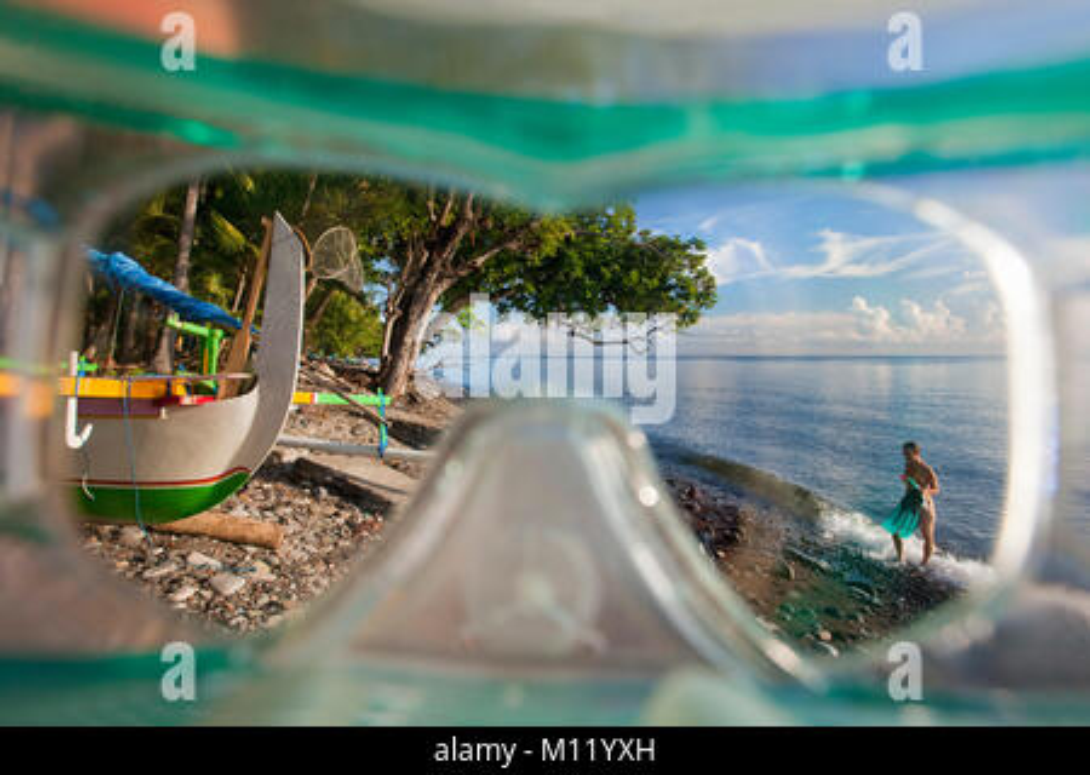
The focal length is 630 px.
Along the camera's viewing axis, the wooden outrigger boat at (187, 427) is 3.98 m out.
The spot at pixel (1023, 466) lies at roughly 1.58 m from the camera.
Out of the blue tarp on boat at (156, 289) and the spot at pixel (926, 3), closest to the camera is the spot at pixel (926, 3).
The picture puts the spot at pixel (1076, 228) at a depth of 1.53 m.
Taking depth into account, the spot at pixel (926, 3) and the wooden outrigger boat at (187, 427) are 4.19 m apart.
